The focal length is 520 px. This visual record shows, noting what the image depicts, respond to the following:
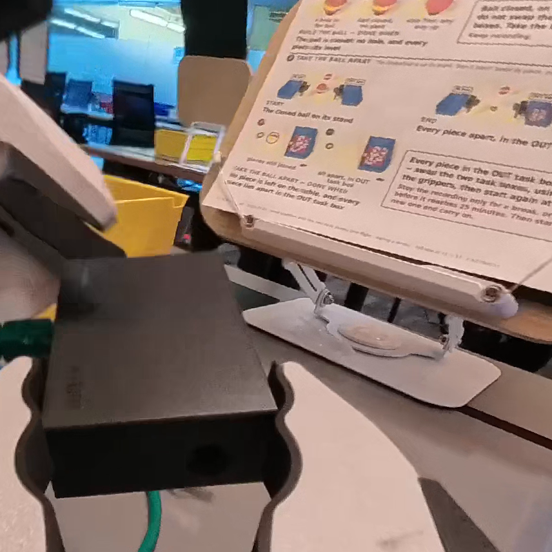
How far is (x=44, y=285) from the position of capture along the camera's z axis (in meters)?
0.194

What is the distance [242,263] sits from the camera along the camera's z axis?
252.3 centimetres

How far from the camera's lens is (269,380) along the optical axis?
4.90 inches

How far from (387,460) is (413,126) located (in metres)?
0.400

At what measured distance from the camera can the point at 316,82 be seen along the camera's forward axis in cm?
50.7

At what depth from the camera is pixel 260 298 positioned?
25.30 inches

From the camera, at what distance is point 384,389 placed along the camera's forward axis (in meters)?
0.461

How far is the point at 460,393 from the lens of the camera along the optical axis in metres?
0.480

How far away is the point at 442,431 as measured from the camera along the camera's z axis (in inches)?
16.10

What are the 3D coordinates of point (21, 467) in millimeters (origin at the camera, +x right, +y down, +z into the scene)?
(-44, 33, 80)

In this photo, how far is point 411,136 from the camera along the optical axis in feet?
1.510

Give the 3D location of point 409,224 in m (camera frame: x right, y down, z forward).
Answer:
(0.092, -0.030, 0.432)

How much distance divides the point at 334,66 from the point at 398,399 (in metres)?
0.283

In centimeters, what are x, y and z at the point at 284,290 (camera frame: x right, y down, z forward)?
(0.6, 2.6, 69.6)
